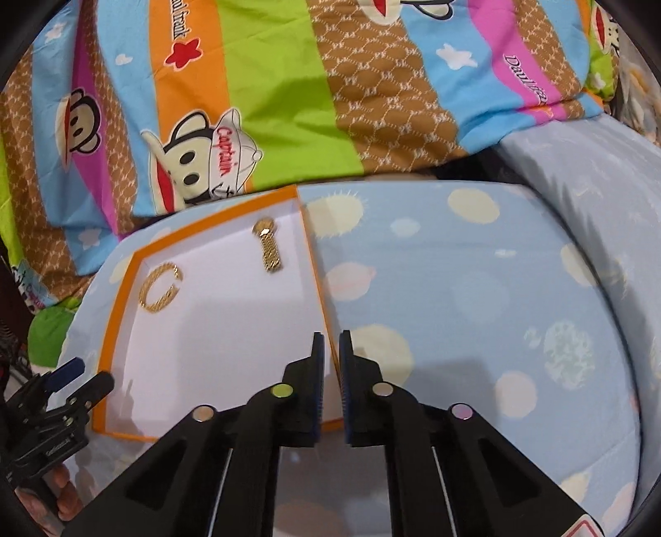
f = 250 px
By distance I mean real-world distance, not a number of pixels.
Straight-line distance, point (147, 265) to point (230, 210): 0.127 meters.
Seen from the camera, point (230, 210) lies at a depth of 0.234 meters.
The distance separating point (137, 404) and point (213, 357) is roughly 0.094 meters.
From the viewpoint of this photo, point (214, 418) is 0.063 meters away.
Along the camera's viewing axis, point (137, 404) is 0.151 meters out.
Judging by eye, point (431, 353) is 0.141 meters from the camera.
The 3D distance between point (214, 418) and point (315, 484) comes to 0.086 meters.
